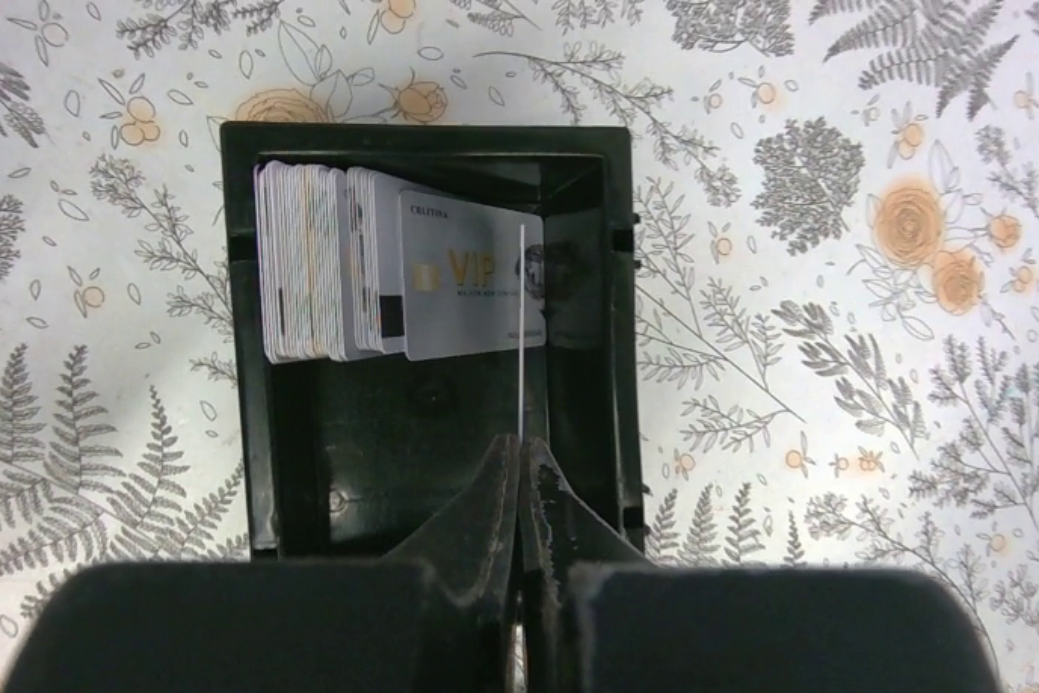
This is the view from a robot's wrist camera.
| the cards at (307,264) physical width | 5.3 centimeters |
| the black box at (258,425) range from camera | 18.6 centimeters |
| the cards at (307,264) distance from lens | 18.2 centimeters |
